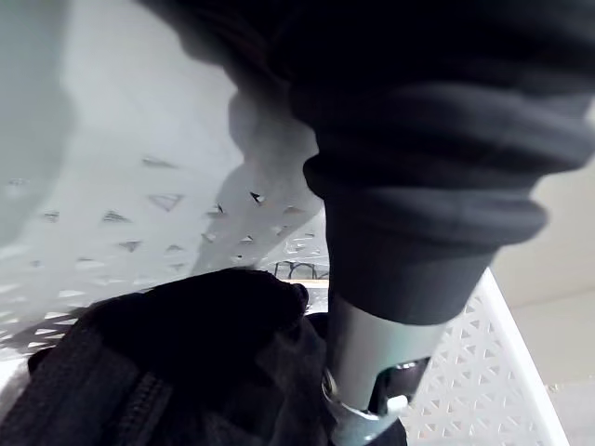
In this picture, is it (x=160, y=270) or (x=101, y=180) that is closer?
(x=101, y=180)

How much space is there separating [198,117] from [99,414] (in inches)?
3.94

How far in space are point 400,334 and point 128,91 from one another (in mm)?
82

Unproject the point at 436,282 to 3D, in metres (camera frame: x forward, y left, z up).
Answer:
(0.063, -0.030, -0.011)

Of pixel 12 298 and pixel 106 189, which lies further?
pixel 12 298

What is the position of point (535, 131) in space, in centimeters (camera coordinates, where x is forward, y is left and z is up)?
(4.3, -3.6, 1.6)

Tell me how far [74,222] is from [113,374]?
0.184 ft

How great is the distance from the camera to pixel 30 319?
0.108 m

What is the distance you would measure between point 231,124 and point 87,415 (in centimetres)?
10.3

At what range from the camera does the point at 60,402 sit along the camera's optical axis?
0.293ft

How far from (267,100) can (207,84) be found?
0.015m

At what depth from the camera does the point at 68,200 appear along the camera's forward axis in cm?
7.1

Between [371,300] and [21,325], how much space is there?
0.448 feet

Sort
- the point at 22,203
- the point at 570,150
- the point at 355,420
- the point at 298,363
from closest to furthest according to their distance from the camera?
1. the point at 570,150
2. the point at 22,203
3. the point at 355,420
4. the point at 298,363

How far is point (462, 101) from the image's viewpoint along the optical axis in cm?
4.3

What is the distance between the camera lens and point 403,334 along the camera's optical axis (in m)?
0.070

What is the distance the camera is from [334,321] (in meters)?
0.085

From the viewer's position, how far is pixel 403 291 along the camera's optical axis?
6.5 centimetres

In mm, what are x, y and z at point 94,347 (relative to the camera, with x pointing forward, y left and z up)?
(100, 75, -41)

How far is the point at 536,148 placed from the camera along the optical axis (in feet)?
0.146

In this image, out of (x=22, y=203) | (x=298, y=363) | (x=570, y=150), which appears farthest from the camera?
(x=298, y=363)

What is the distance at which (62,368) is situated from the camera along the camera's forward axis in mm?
94

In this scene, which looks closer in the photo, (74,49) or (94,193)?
(74,49)
